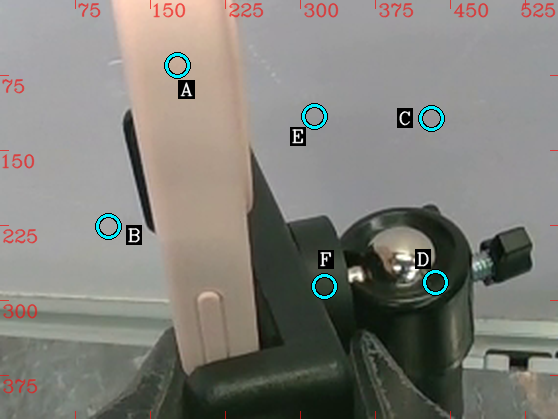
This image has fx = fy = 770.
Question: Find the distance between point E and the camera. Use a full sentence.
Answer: As far as I can tell, point E is 11.8 inches from the camera.

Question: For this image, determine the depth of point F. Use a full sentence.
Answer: Seen from the camera, point F lies at a depth of 5.8 inches.

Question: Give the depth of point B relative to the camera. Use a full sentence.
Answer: In this image, the depth of point B is roughly 15.1 inches.

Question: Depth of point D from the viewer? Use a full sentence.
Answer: The camera's distance to point D comes out to 6.7 inches.

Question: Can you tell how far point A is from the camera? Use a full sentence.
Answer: From the viewpoint of this photo, point A is 3.5 inches away.

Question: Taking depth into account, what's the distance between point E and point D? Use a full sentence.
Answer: A straight line from point E to point D would be 5.5 inches long.

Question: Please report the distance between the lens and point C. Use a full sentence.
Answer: In this image, the depth of point C is roughly 11.3 inches.

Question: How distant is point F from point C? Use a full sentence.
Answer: Between point C and point F, the distance is 6.2 inches.

